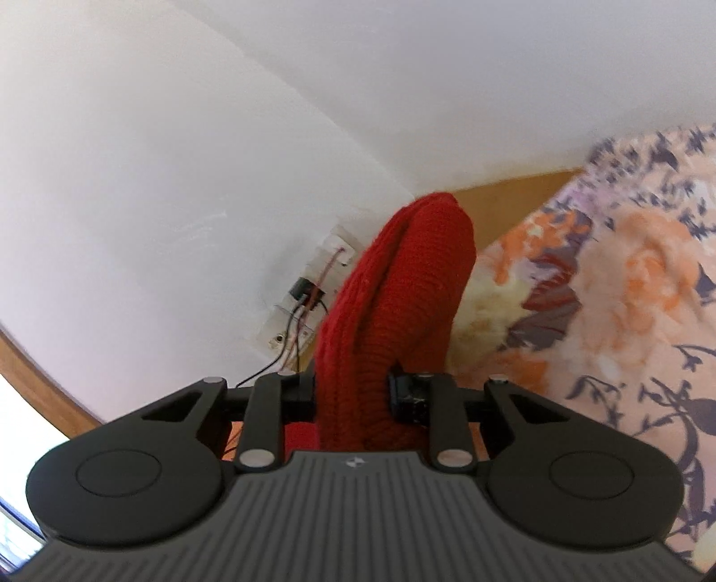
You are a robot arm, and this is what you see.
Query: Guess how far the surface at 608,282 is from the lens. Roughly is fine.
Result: 0.20 metres
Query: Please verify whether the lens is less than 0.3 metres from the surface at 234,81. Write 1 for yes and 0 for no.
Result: 0
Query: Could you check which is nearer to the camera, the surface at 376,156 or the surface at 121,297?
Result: the surface at 121,297
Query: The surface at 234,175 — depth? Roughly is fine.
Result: 0.56 metres
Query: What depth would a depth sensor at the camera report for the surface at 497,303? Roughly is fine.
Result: 0.30 metres
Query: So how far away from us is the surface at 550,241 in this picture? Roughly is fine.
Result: 0.29 metres
